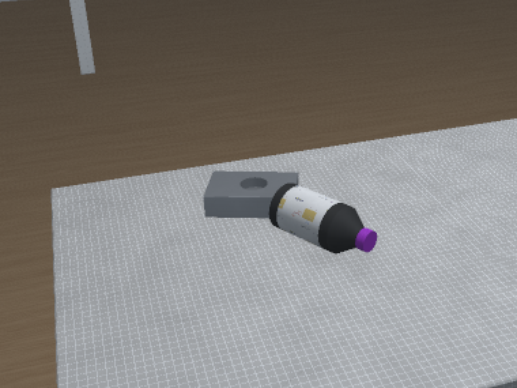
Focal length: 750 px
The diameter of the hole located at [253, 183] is 4.1 centimeters.
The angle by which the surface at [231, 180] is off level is 0 deg.
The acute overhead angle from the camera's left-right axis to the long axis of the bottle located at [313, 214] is 45 deg.
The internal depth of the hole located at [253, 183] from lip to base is 1.6 centimeters.
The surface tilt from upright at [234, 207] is 0 deg.
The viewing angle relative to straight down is 62 deg.
